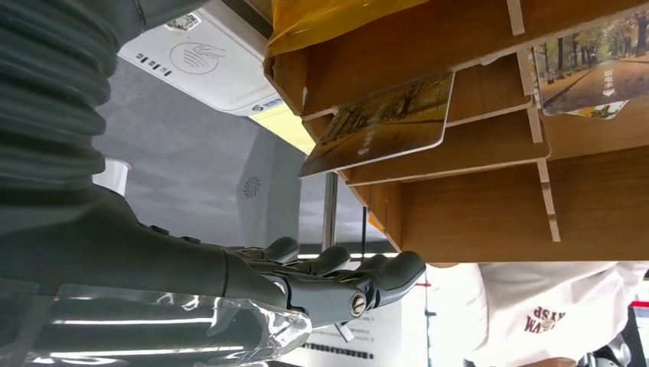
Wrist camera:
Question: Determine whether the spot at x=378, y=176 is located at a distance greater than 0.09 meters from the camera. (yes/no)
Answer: yes

